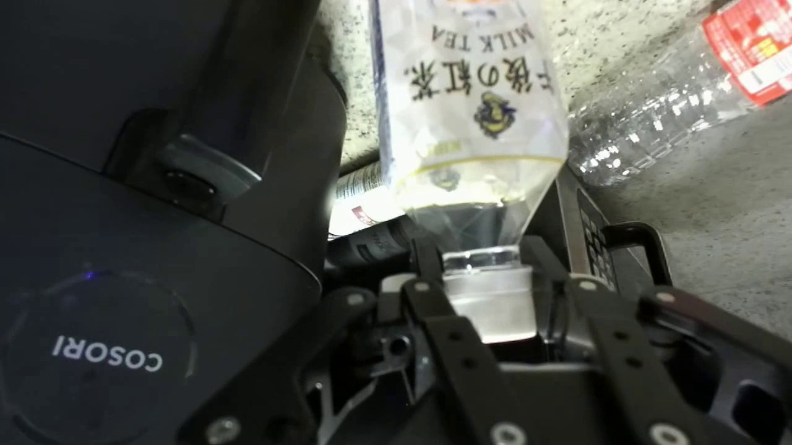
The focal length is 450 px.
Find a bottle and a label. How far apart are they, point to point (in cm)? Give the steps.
Bottle: pixel (719, 75), depth ≈ 25.3 cm
Label: pixel (749, 28), depth ≈ 23.8 cm
Difference in the image plane ≈ 2.0 cm
Depth difference = 25.3 - 23.8 = 1.5 cm
Straight-line distance = √(difference in the image plane² + depth difference²) = √(2.0² + 1.5²) = 2.5 cm
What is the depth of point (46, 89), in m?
0.17
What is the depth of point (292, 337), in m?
0.10
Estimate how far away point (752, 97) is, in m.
0.25
